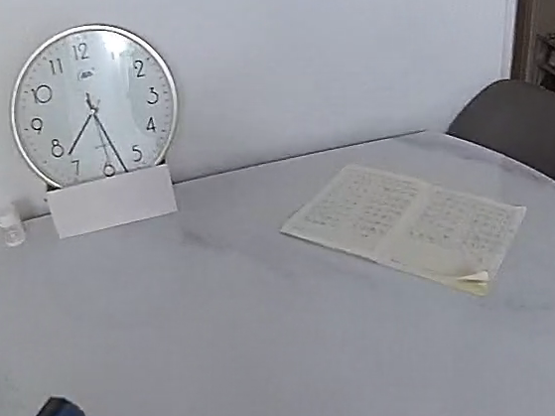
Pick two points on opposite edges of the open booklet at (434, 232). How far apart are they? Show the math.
Real span ≈ 30.2 cm
Endpoints: (311, 199), (507, 252)
Span in pixels = √((507 − 311)² + (252 − 199)²) = 203 px
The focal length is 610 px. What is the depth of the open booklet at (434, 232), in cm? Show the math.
Depth = focal length × real span ÷ span in pixels = 610 × 30.2 ÷ 203 = 90.7 cm
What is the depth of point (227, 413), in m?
0.63
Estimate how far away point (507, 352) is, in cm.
67.6
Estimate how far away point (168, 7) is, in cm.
82.6
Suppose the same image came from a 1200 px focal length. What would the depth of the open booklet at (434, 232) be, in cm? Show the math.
Depth = focal length × real span ÷ span in pixels = 1200 × 30.2 ÷ 203 = 178.5 cm
